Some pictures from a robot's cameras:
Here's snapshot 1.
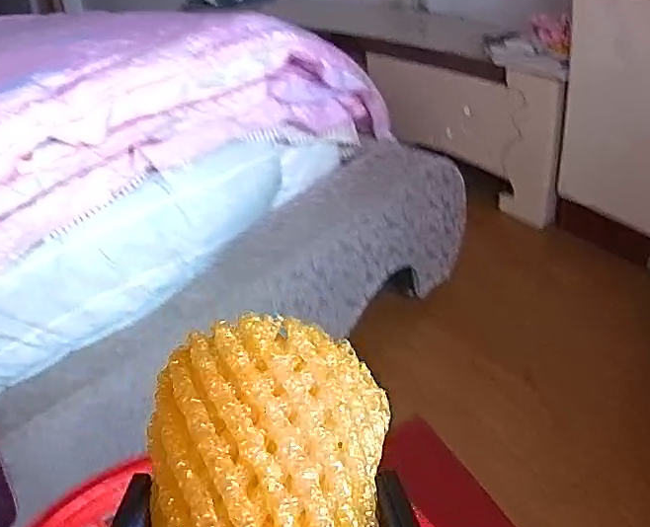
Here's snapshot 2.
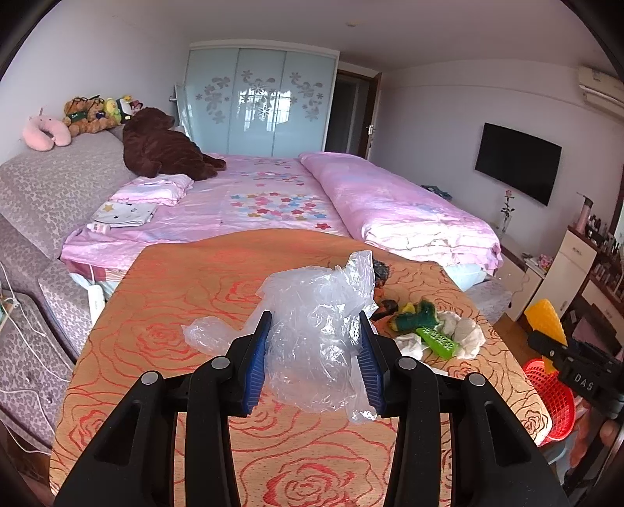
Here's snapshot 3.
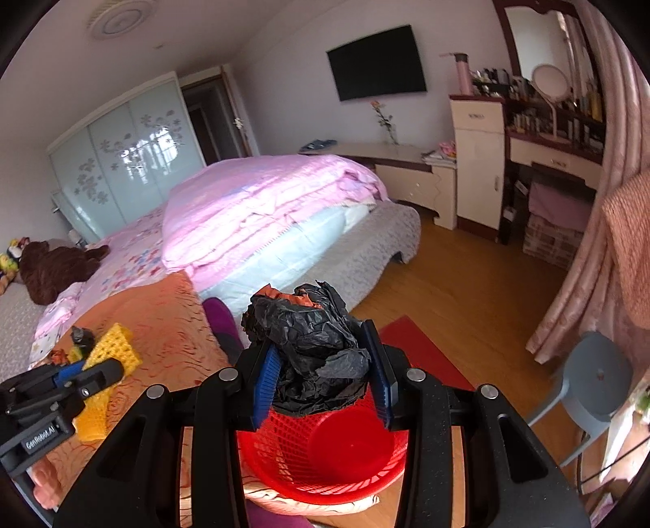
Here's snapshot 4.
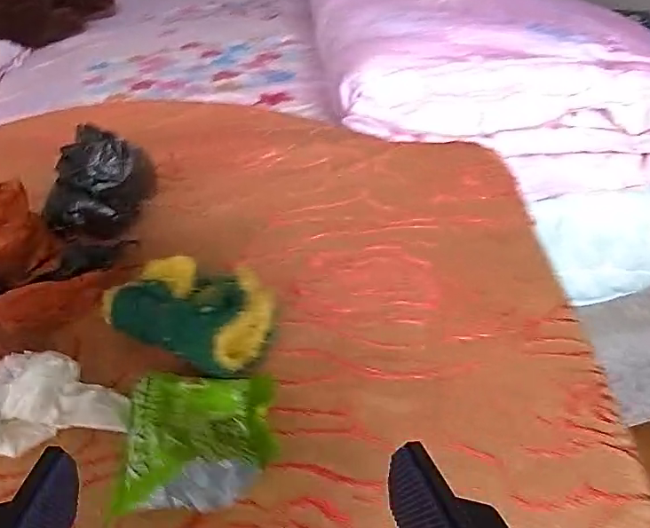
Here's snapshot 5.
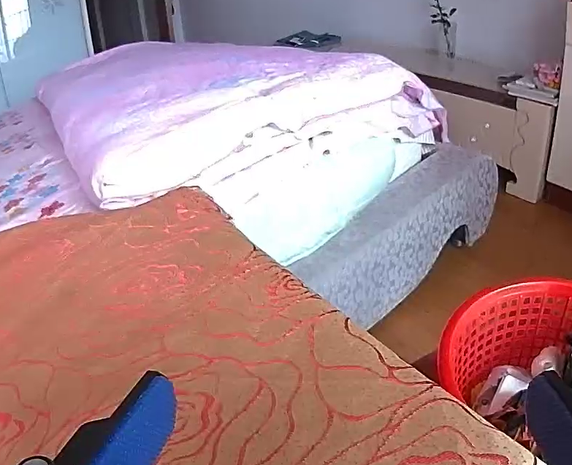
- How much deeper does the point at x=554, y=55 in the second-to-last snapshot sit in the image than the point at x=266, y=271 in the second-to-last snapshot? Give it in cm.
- 40.5 centimeters
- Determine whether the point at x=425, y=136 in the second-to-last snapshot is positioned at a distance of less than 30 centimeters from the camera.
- Nope
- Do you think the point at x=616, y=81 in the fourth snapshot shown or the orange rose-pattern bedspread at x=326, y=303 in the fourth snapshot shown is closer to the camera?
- The orange rose-pattern bedspread at x=326, y=303 in the fourth snapshot shown
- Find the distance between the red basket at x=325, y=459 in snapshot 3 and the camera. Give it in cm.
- 30.2 centimeters
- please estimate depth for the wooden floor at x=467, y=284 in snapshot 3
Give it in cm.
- 99.0 centimeters
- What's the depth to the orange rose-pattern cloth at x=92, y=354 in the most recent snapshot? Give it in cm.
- 28.4 centimeters
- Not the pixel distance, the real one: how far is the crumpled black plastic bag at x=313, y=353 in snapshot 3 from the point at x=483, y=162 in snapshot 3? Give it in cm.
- 129.2 centimeters
